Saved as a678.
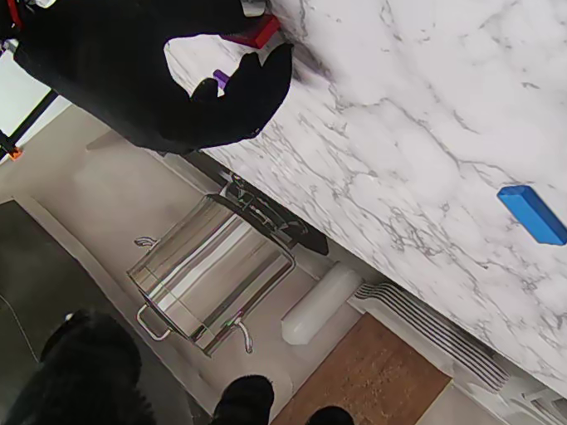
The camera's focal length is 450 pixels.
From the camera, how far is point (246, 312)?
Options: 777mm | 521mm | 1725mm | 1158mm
777mm
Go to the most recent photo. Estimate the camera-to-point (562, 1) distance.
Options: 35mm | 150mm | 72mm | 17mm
150mm
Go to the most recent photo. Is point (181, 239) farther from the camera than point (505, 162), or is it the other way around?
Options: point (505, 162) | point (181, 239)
point (181, 239)
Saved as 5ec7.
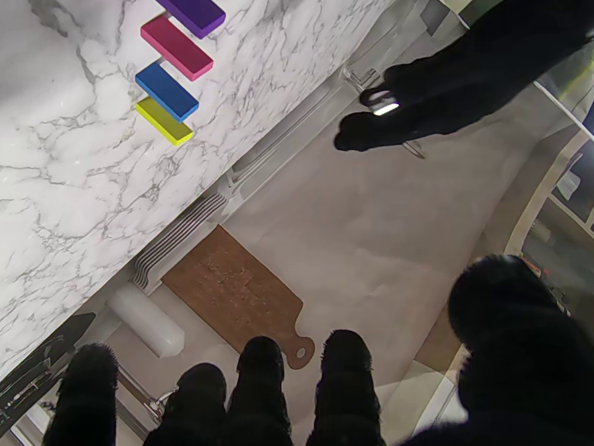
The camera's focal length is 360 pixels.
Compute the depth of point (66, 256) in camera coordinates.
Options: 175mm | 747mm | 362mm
362mm
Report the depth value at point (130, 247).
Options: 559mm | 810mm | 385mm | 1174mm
559mm
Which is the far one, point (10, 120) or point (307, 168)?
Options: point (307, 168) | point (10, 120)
point (307, 168)
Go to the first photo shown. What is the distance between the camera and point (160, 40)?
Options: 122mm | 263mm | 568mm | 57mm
263mm
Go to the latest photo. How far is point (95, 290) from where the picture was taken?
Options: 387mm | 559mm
559mm
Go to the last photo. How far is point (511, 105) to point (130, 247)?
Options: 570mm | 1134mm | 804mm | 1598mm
1134mm
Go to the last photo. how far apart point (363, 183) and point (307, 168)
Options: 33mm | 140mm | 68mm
140mm
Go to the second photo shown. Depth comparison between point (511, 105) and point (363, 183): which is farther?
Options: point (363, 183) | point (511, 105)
point (511, 105)
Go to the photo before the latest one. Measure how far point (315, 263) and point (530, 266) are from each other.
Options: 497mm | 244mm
497mm
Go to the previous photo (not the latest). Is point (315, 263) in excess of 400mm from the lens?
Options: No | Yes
Yes
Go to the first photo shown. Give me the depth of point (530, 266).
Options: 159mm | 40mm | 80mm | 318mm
318mm
